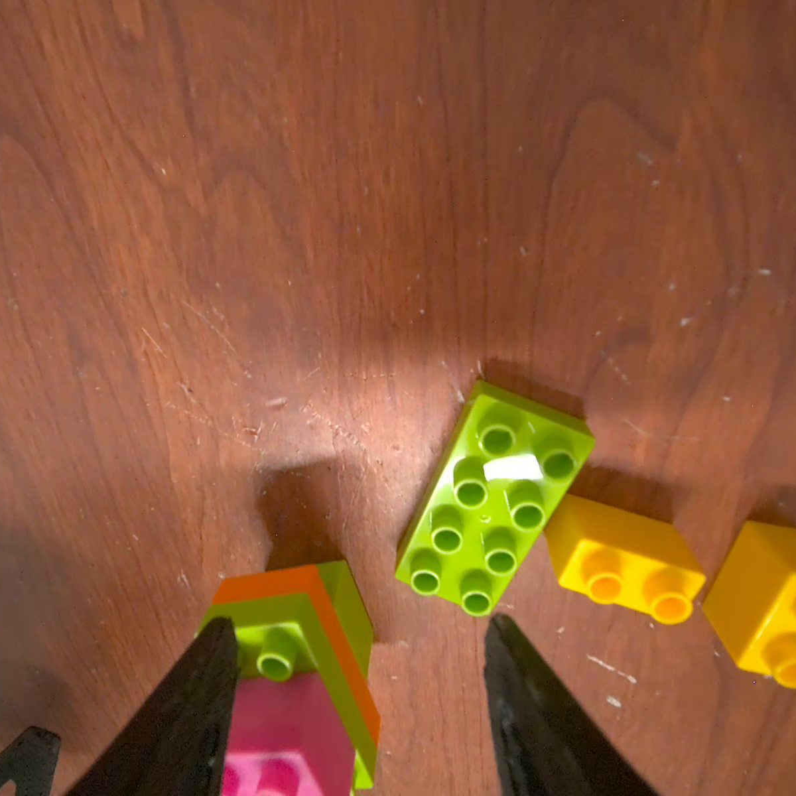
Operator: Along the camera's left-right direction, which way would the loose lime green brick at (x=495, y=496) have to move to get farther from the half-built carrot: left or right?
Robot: Right
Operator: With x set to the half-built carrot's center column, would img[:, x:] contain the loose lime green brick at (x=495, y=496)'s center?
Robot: Yes
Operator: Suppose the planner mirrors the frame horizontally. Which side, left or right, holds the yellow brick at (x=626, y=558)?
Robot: Left
